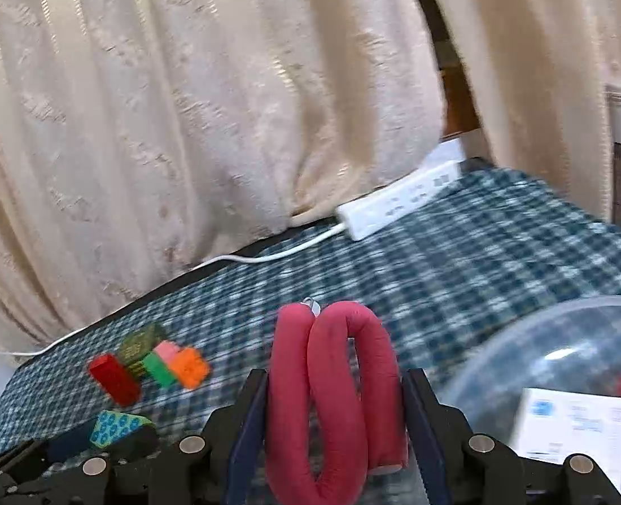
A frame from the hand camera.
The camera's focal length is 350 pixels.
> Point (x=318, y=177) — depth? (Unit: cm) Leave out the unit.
52.1
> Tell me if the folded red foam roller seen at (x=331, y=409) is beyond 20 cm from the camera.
no
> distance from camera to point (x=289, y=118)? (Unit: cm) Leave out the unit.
45.5
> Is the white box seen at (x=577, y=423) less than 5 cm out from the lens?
no
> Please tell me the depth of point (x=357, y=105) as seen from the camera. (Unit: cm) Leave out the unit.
42.0
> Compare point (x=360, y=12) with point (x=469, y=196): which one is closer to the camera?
point (x=360, y=12)
